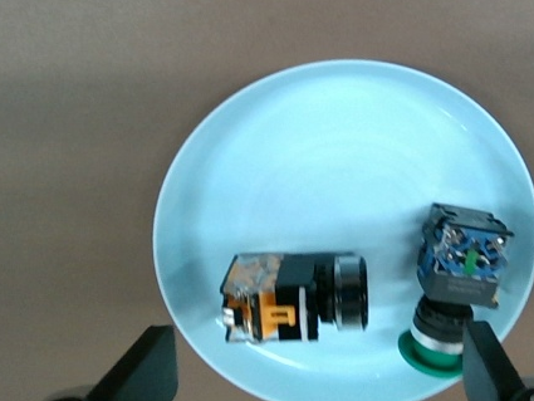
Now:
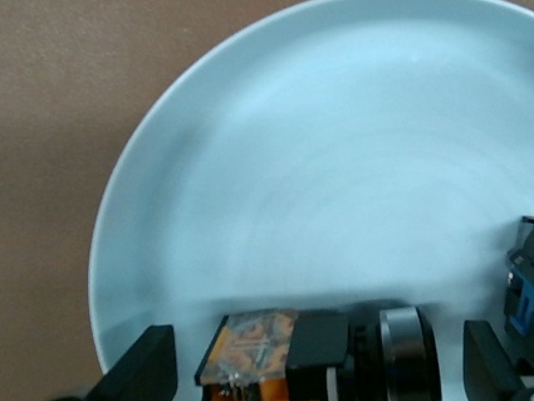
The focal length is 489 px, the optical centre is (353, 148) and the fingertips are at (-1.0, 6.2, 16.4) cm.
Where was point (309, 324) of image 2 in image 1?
[290, 263]
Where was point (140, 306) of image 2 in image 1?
[183, 245]
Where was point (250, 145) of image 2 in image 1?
[258, 146]
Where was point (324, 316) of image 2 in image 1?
[299, 259]
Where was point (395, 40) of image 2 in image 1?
[357, 86]
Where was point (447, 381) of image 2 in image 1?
[378, 306]
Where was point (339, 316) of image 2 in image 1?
[309, 260]
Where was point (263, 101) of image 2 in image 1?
[268, 118]
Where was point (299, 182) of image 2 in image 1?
[288, 172]
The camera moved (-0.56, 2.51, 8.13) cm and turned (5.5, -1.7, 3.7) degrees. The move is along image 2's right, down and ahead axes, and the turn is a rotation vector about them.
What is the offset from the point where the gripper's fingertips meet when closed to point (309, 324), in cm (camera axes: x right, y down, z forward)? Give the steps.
Same point in image 1: (290, 263)
Lens distortion: small
With the camera's turn undone = (290, 263) rotated by (-5.5, 1.7, -3.7) degrees = (312, 317)
Disparity in y = 317 − 324 = -7 px, too small to triangulate
Depth by eye ≈ 15.0 cm
Right of the camera = (x − centre x) × depth / focal length = (309 − 353) × 15.0 / 489 = -1.3 cm
Down from the camera = (y − centre y) × depth / focal length = (324 − 148) × 15.0 / 489 = 5.4 cm
Offset = (right, down, depth) − fingertips = (-1.3, 5.4, 15.0) − (-1.0, 6.2, 16.4) = (-0.3, -0.8, -1.4) cm
Between the fingers? yes
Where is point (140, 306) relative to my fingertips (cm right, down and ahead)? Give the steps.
Same point in image 1: (183, 245)
Lens distortion: small
With the camera's turn undone = (183, 245) rotated by (-5.5, 1.7, -3.7) degrees = (203, 304)
Disparity in x = 203 − 140 = 63 px
Pixels from centre = 203 − 353 = -150 px
Depth = (focal length × move right − pixels from centre × move ahead) / disparity = (489 × (-0.56) − (-150) × 8.13) / 63 = (-273.84 − (-1219.5)) / 63 = 945.66 / 63 = 15.0 cm
Right of the camera = (x − centre x) × depth / focal length = (140 − 353) × 15.0 / 489 = -6.5 cm
Down from the camera = (y − centre y) × depth / focal length = (306 − 148) × 15.0 / 489 = 4.8 cm
Offset = (right, down, depth) − fingertips = (-6.5, 4.8, 15.0) − (-1.0, 6.2, 16.4) = (-5.5, -1.4, -1.4) cm
Between the fingers? no
